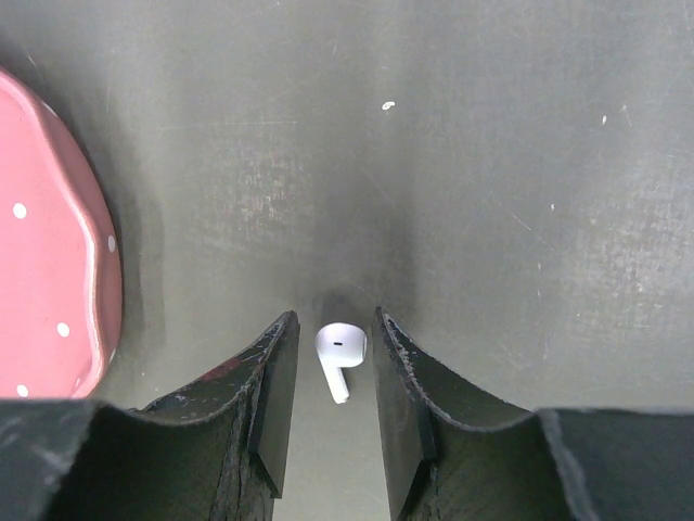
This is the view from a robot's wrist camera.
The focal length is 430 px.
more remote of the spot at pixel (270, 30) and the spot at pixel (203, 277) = the spot at pixel (203, 277)
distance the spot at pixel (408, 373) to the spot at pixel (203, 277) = 10.5 cm
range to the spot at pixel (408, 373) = 9.1 cm
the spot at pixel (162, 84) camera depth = 15.4 cm
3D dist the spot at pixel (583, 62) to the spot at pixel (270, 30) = 9.7 cm
